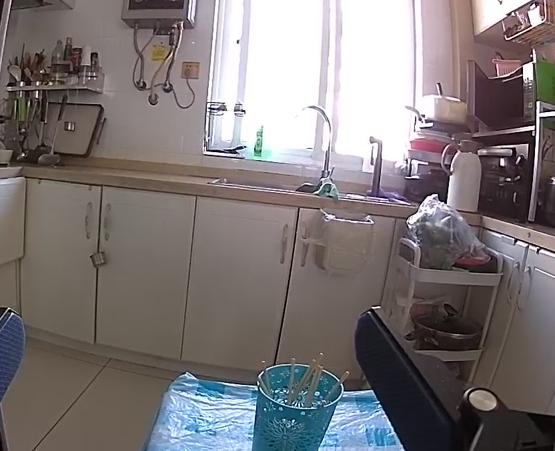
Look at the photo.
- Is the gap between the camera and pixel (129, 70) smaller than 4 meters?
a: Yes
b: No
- a: Yes
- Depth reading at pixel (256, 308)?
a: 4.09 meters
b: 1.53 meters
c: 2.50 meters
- b: 1.53 meters
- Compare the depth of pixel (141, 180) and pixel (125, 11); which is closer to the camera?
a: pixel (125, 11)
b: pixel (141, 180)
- b: pixel (141, 180)
